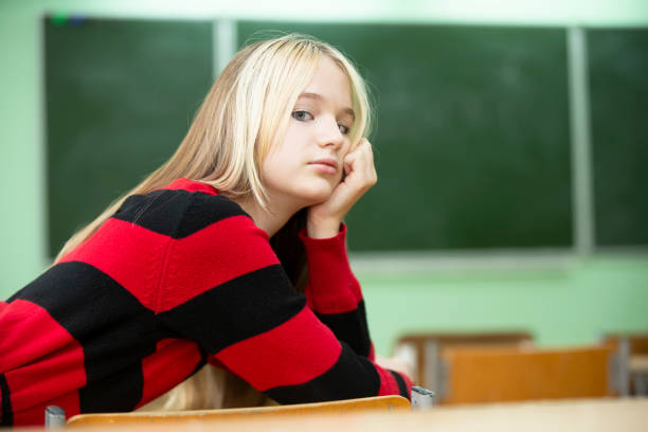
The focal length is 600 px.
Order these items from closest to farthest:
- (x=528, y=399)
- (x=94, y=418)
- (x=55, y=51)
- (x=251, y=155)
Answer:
(x=94, y=418)
(x=251, y=155)
(x=528, y=399)
(x=55, y=51)

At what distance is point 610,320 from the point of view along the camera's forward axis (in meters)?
3.81

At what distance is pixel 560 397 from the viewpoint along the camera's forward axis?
2.06 m

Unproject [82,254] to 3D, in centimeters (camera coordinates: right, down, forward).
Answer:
(-38, 6, 94)

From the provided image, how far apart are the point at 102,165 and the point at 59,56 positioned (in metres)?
0.65

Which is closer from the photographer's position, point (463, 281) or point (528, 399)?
point (528, 399)

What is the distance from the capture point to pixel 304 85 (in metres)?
1.18

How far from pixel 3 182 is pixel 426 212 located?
2.44 m

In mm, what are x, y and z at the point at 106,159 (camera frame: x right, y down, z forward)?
(-1246, -324, 3412)

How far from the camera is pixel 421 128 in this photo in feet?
12.0

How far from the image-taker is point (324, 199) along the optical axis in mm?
1258

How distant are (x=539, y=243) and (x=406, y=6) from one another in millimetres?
1681

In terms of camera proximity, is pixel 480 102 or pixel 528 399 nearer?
pixel 528 399

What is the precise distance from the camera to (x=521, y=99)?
3.73 metres

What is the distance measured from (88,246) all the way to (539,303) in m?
3.33

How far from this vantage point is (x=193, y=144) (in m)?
1.23

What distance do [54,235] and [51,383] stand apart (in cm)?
268

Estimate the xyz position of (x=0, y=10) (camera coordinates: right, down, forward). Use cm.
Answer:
(-179, -114, 330)

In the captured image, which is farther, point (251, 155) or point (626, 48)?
point (626, 48)

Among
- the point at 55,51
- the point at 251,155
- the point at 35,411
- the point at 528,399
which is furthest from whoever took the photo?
the point at 55,51

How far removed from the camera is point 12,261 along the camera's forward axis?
3334 millimetres

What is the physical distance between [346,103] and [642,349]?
8.03 ft

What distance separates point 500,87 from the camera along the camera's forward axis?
372 centimetres
